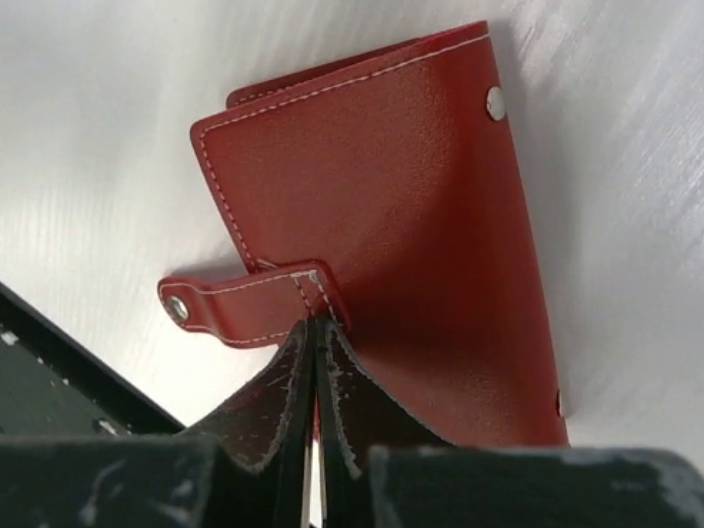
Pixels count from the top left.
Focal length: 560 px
- How far is pixel (x=323, y=291) from where the picture was taken (centimeters)? Reply in plain English.
- Around 14.1 centimetres.
- Say which is nearer to the lens: pixel (x=676, y=391) or pixel (x=2, y=24). Reply in plain English.
- Pretty sure it's pixel (x=676, y=391).
- What's the camera depth reading for pixel (x=677, y=2) (centimeters)? Reply in plain English.
- Depth: 10.6 centimetres.
- Please tell me whether pixel (x=320, y=266) or pixel (x=264, y=371) is farther from the camera. Reply in plain English.
- Pixel (x=320, y=266) is deeper.
- How far away does pixel (x=539, y=244) sit from the point where this was shot (centimeters)? Reply in plain English.
- It's roughly 13.3 centimetres from the lens.
- Could you work out the distance between pixel (x=320, y=266) and pixel (x=677, y=2) (centimeters)? Reply in plain English.
- I get 9.1 centimetres.
- Judging from the image, how far is pixel (x=264, y=371) from pixel (x=539, y=244) (centimeters)? Reply in plain English.
- About 7.2 centimetres apart.
- Please compute the straight-line distance between pixel (x=2, y=24) and pixel (x=676, y=391). [centimeters] Reply in plain English.
- ~22.7 centimetres
